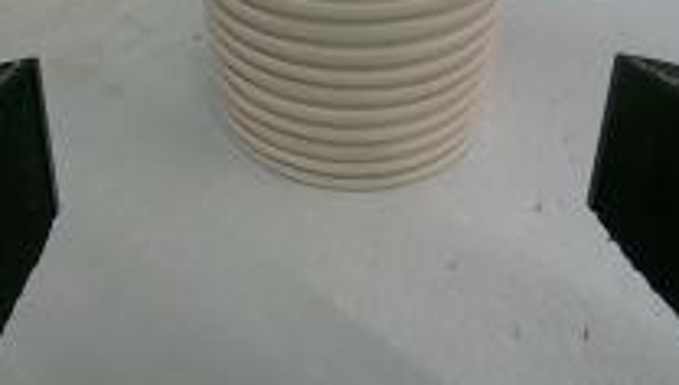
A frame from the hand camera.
Pixel column 461, row 324 — depth, in mm? No need to be exact. Say it as you would aloud.
One hundred forty-nine millimetres.
How far into the scene is pixel column 367, row 272, counting from the camera, in mm? No need to be exact. Say it as you would aloud.
One hundred fifty-seven millimetres.
How do pixel column 187, row 57 and pixel column 11, row 363 compare, which is closer to the camera?
Pixel column 11, row 363.
What distance separates pixel column 34, row 4 from the camera, in mm? No need to be exact. Say it as you would aloud.
Two hundred twenty-two millimetres.
Depth of pixel column 132, row 154 from the viewer, in mm? No need to be exact. Say it as you would aloud.
One hundred seventy-six millimetres.
In this photo, does pixel column 403, row 11 lie less than 100 millimetres from the point the shot was taken from? Answer yes or no.
No.
